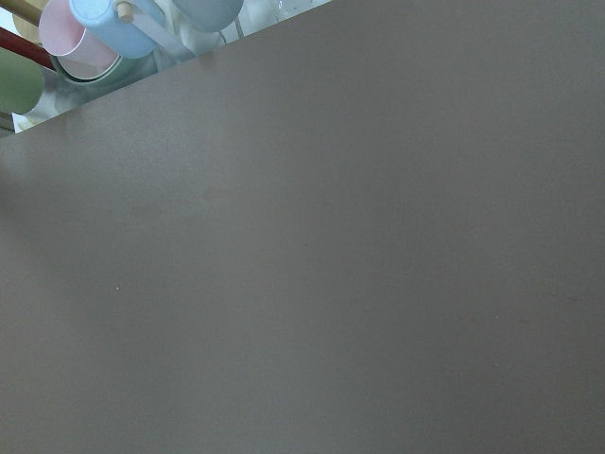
Operator: which is deeper the spot at (36, 141) or the spot at (289, 71)
Use a full sentence.
Robot: Given the spot at (36, 141) and the spot at (289, 71), the farther one from the lens is the spot at (36, 141).
Operator: which is deeper the spot at (275, 340) or the spot at (543, 285)
Use a full sentence.
Robot: Given the spot at (275, 340) and the spot at (543, 285), the farther one from the lens is the spot at (275, 340).
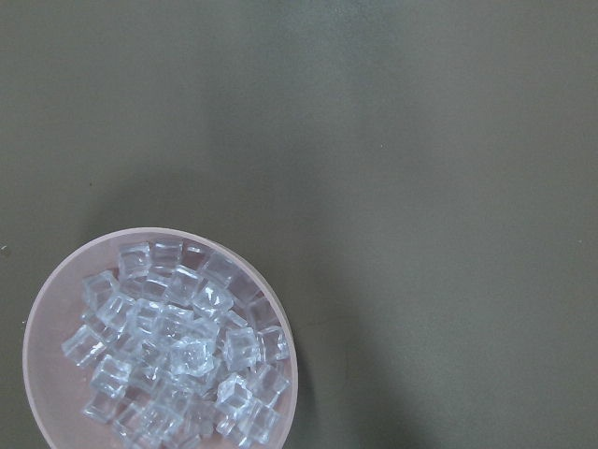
Operator: which is deeper the spot at (82, 334) or the spot at (5, 315)
Use a full sentence.
Robot: Given the spot at (82, 334) and the spot at (5, 315), the farther one from the lens is the spot at (5, 315).
Operator: which is deeper the spot at (220, 388) or the spot at (250, 205)
Use a full sentence.
Robot: Given the spot at (220, 388) and the spot at (250, 205), the farther one from the lens is the spot at (250, 205).
